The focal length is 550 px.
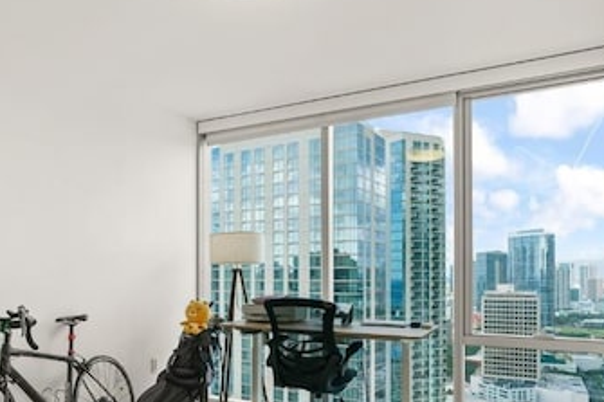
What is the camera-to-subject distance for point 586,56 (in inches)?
153

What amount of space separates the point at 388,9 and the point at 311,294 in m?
2.30

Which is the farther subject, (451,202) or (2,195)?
(451,202)

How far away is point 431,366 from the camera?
4119 mm

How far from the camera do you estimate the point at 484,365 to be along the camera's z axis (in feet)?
13.1

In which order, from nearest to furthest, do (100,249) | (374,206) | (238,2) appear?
1. (238,2)
2. (100,249)
3. (374,206)

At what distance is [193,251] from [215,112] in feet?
4.01

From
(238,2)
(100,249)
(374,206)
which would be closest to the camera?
(238,2)

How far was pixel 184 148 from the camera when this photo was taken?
4.86 m

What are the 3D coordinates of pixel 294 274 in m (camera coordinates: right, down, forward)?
(-0.08, 0.63, 4.71)

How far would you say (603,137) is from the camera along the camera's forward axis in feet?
12.8

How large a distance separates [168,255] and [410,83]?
2.24 m

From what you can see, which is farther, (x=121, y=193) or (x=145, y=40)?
(x=121, y=193)

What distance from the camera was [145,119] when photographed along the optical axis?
14.3 ft

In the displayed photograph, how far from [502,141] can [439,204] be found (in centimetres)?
57

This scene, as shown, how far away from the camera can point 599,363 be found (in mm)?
3762

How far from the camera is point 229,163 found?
5051 millimetres

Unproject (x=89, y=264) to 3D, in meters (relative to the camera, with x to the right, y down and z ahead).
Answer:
(-1.47, 0.43, 3.61)

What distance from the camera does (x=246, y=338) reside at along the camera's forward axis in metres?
4.75

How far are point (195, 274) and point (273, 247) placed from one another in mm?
737

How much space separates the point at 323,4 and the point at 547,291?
235 centimetres

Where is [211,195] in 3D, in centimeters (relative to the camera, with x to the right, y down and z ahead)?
(-84, -5, 505)
